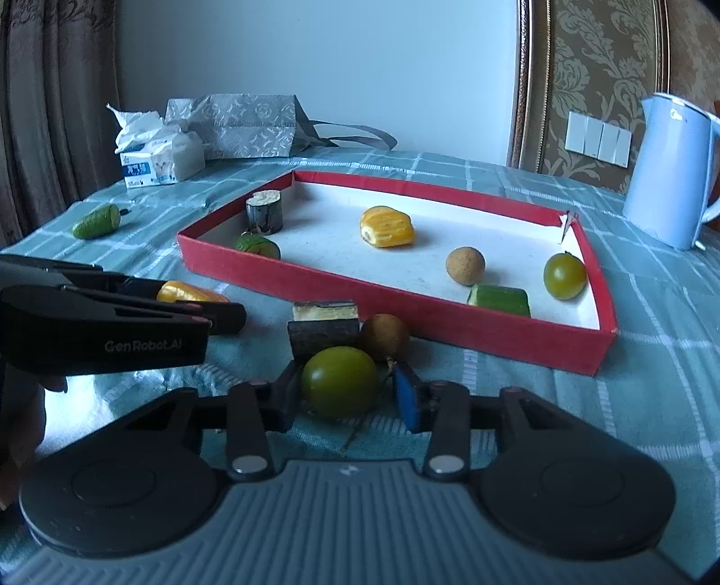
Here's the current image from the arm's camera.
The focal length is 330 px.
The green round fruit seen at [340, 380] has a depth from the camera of 0.122 m.
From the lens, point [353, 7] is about 0.584 m away.
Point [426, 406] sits 0.090 m from the camera.
